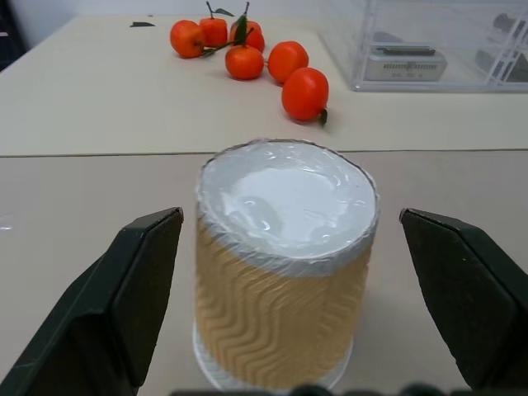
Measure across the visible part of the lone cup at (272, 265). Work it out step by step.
Physical size ≈ 5.3 cm
Endpoints: (196, 264), (368, 268)
Size in pixels = √((368 − 196)² + (268 − 264)²) = 172 px
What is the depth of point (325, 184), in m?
0.101
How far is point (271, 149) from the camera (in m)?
0.112
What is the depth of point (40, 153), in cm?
25.4
